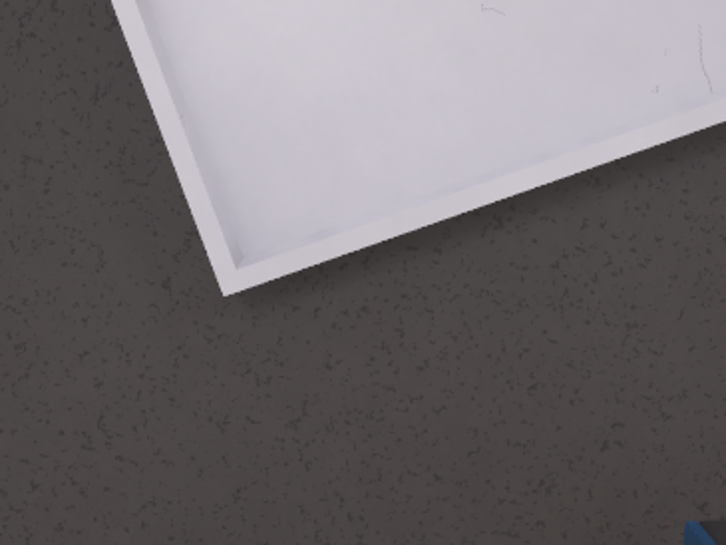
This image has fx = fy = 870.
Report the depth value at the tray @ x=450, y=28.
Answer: about 19 centimetres
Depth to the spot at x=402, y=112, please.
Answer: about 19 centimetres
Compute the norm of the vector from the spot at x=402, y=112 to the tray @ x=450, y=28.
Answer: about 2 centimetres
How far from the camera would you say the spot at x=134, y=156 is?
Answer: about 19 centimetres
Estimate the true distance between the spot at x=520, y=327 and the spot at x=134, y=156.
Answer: about 10 centimetres
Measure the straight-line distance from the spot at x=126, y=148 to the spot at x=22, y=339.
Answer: about 5 centimetres
